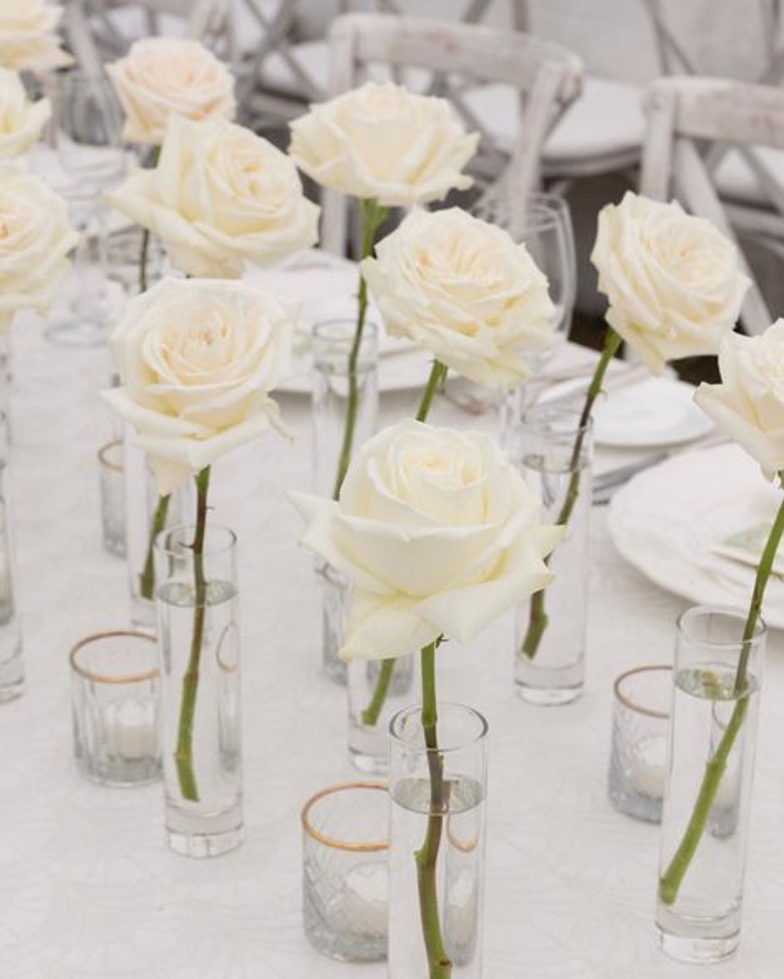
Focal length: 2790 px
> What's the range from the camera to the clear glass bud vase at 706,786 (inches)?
46.5 inches.
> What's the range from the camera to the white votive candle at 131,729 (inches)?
52.4 inches.
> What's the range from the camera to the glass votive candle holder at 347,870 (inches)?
47.3 inches.
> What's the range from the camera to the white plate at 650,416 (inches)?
69.0 inches.
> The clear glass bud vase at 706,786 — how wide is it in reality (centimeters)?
3.5 centimeters.
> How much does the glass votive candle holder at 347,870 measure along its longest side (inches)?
3.0 inches.
